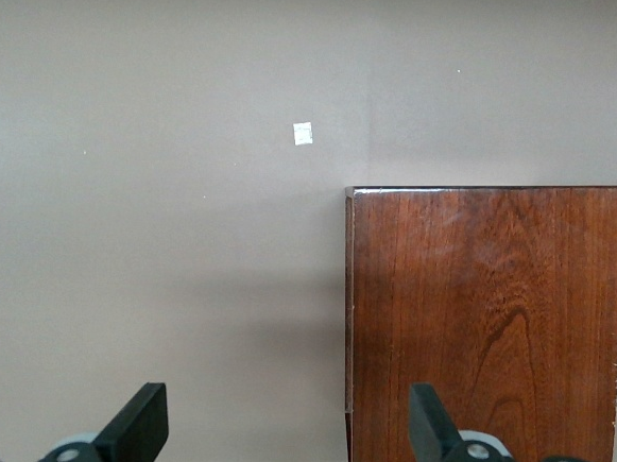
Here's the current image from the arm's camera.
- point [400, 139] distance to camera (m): 0.575
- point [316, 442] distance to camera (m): 0.619
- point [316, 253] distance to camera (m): 0.594
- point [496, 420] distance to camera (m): 0.392
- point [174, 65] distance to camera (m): 0.578
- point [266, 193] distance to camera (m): 0.590
